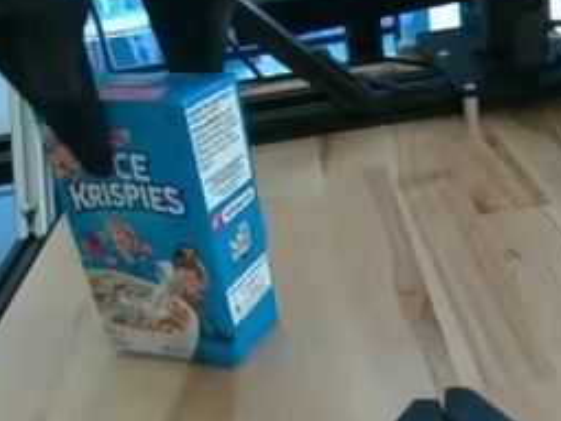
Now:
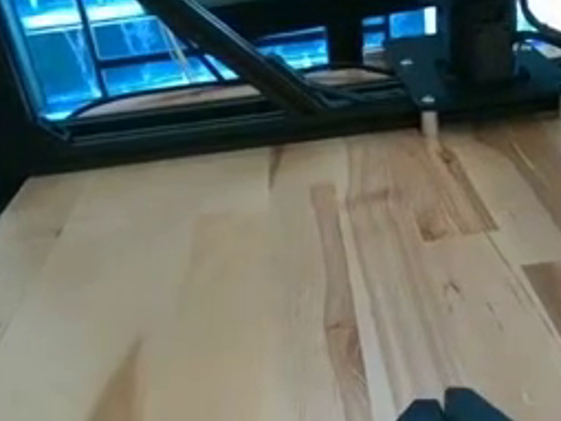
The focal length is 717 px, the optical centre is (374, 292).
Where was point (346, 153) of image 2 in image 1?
[393, 139]
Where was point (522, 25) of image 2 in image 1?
[556, 14]
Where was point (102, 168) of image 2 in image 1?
hidden
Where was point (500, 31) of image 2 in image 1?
[537, 20]
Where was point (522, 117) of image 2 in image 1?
[560, 101]
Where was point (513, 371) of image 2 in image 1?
out of view
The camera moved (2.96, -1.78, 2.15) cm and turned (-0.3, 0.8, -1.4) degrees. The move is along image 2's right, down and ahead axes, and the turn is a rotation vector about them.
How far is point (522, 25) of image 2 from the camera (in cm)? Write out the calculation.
Same point in image 1: (556, 14)
Lens distortion: small
With the camera's turn undone = (556, 14) rotated by (0.3, -0.8, 1.4) degrees = (553, 15)
Shift in x = 553 - 522 = 31 px
Pixels from centre = 553 - 374 = 179 px
Depth = (focal length * move right - pixels from centre * move ahead) / shift = (717 * 2.96 - 179 * 2.15) / 31 = (2122.32 - 384.85) / 31 = 1737.47 / 31 = 56.0 cm
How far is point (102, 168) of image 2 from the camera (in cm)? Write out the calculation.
Same point in image 1: hidden, so can't triangulate
Depth ~ 54.4 cm
